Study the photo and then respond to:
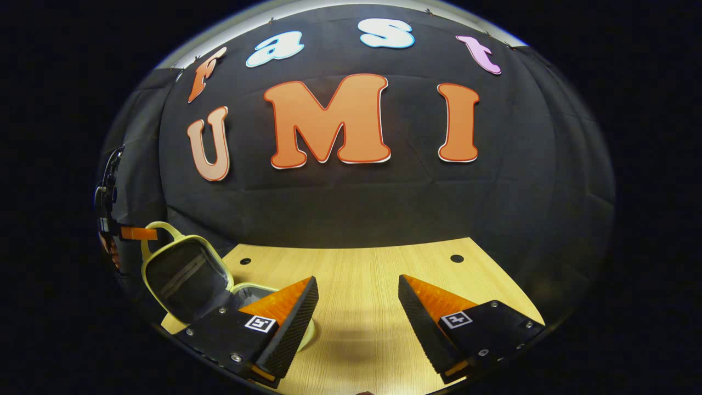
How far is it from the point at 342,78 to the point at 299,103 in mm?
139

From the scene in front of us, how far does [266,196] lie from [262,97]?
362 millimetres

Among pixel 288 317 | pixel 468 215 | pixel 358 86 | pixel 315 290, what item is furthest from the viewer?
pixel 468 215

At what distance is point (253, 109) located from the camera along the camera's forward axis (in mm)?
392

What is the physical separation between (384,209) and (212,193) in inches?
25.65

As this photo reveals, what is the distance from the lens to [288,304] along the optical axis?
0.101 meters

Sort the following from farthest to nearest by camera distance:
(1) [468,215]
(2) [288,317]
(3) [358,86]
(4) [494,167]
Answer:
(1) [468,215]
(4) [494,167]
(3) [358,86]
(2) [288,317]

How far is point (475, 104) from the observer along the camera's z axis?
0.351m

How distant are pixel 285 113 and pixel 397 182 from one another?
0.393 meters

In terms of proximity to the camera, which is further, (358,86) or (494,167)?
(494,167)

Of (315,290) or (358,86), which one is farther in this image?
(358,86)

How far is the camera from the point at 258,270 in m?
0.571

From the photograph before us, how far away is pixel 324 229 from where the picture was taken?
617 millimetres

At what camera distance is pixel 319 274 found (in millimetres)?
570

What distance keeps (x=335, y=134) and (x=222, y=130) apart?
0.387 meters

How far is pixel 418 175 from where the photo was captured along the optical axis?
49.5 cm

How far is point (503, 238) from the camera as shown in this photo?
639mm

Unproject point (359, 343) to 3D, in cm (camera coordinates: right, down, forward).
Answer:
(2.4, 34.0, 31.8)

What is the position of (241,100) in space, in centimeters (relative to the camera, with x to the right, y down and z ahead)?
(-33.5, -40.0, 37.2)

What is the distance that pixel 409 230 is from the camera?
0.616 m

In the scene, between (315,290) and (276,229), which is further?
(276,229)

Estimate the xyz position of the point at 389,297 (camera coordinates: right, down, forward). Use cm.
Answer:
(11.5, 27.0, 46.2)

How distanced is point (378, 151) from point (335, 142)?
0.379ft
